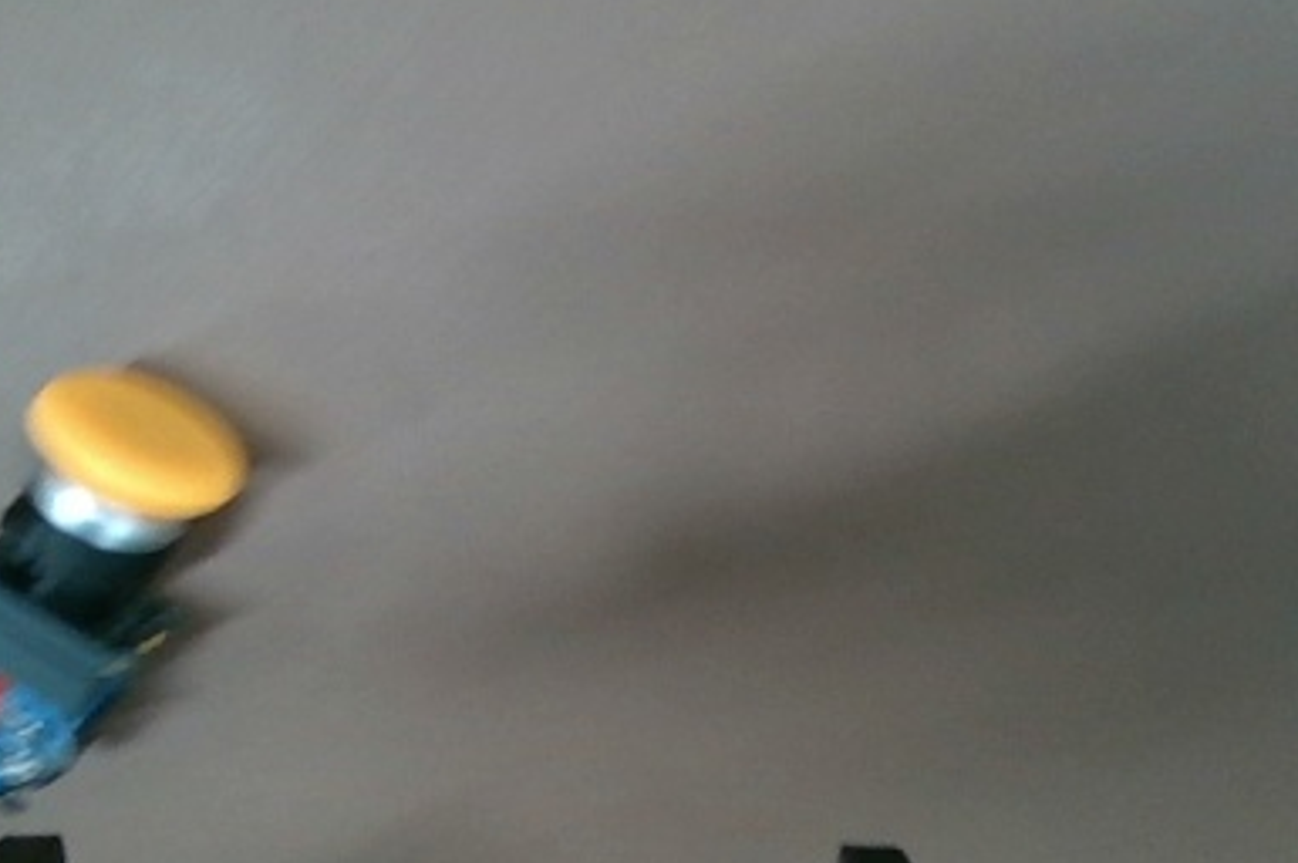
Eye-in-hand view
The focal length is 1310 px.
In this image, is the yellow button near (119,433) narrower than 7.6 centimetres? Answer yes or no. yes
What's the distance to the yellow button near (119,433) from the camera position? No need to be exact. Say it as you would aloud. twenty-four centimetres
